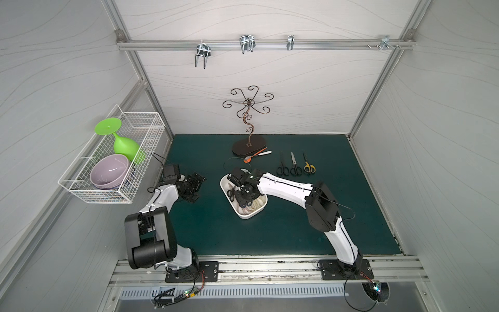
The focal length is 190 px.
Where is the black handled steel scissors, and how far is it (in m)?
(296, 170), 1.058 m
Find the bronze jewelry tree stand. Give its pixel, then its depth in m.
(250, 145), 1.169 m
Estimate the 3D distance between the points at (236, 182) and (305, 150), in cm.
60.2
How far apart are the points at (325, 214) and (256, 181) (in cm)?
23.5
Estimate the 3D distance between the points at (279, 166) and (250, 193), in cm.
44.1
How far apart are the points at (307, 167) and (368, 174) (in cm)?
36.5
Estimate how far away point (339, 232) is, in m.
0.580
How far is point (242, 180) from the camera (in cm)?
71.4
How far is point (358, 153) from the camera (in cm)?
121.5
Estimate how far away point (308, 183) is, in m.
0.574
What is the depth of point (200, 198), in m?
0.890
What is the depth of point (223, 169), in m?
0.742
